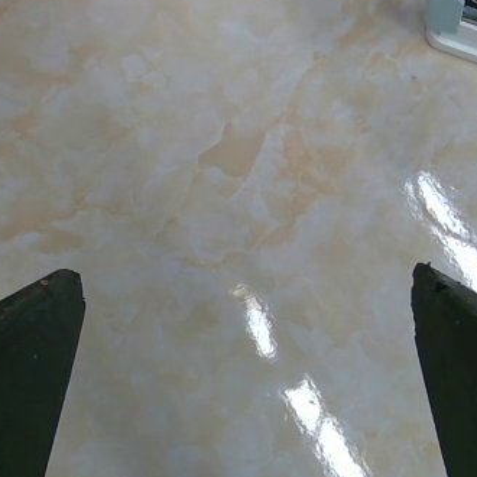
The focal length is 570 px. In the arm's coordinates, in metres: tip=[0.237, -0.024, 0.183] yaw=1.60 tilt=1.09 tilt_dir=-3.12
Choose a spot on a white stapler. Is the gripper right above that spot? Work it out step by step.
White stapler: at (471, 25)
Going straight down, the gripper lands at: (244, 312)
Gap right in the image ≈ 0.130 m
Gap up in the image ≈ 0.158 m
Image right, in the arm's axes = (cos(yaw), sin(yaw)) = (cos(1.60), sin(1.60)) = (-0.029, 1.000)
Image up, in the arm's axes = (-sin(yaw), cos(yaw)) = (-1.000, -0.029)
Move = gap right × image right + gap up × image up = 0.130 × (-0.029, 1.000) + 0.158 × (-1.000, -0.029) = (-0.162, 0.125) m
Target = tip + move = (0.237, -0.024) + (-0.162, 0.125) = (0.075, 0.101) m
Length of the move = √((-0.162)² + 0.125²) = 0.205 m
Lined up (within 0.02 m)? 0.205 ≥ 0.02, so no
